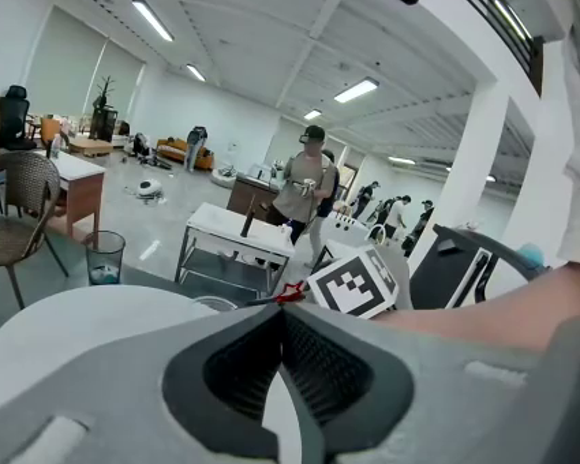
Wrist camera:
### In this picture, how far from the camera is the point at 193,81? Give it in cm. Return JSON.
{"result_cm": 406.0}

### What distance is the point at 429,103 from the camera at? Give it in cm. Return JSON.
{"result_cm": 230.3}

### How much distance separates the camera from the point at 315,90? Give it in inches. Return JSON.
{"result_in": 142.2}

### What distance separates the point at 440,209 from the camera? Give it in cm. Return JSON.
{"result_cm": 152.0}

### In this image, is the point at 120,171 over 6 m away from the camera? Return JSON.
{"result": false}

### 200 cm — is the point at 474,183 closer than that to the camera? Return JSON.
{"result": true}

